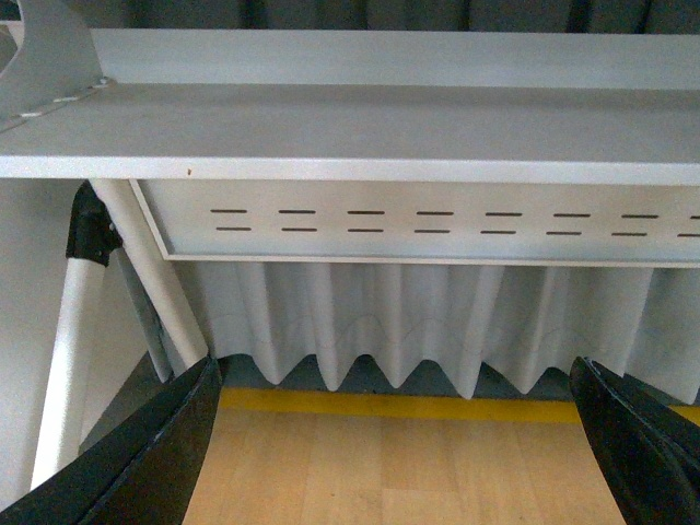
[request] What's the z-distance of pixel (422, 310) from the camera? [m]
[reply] 0.732m, roughly.
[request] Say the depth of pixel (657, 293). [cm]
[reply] It's 68.6cm away.
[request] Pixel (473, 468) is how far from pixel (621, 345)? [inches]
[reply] Estimated: 11.9in.
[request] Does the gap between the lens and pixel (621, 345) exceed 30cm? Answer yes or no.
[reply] yes
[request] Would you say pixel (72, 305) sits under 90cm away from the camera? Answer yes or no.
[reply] yes
